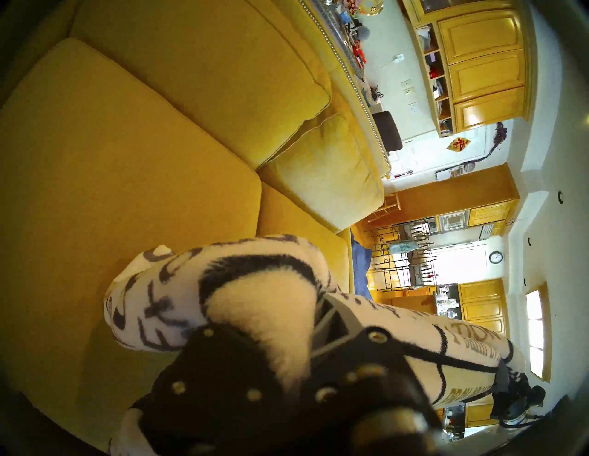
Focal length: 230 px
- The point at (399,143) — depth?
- Looks like 70.3 in.
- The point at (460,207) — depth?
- Looks like 126.0 in.
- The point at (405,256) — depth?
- Looks like 149.7 in.
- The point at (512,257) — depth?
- Looks like 140.4 in.
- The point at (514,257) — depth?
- Looks like 140.1 in.
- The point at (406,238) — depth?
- Looks like 132.2 in.
